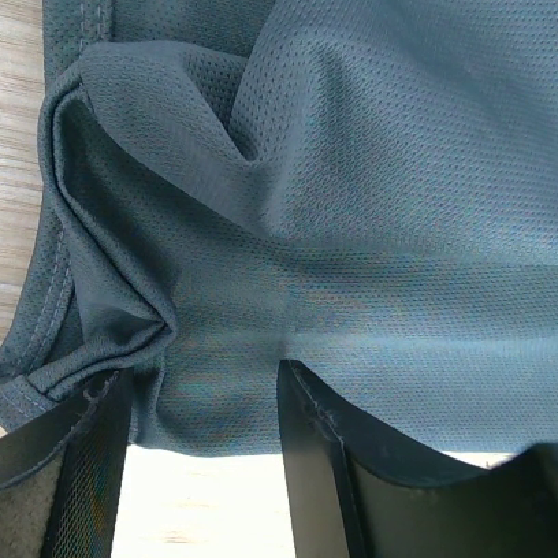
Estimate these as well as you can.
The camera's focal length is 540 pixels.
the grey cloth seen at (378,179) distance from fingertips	6.7 cm
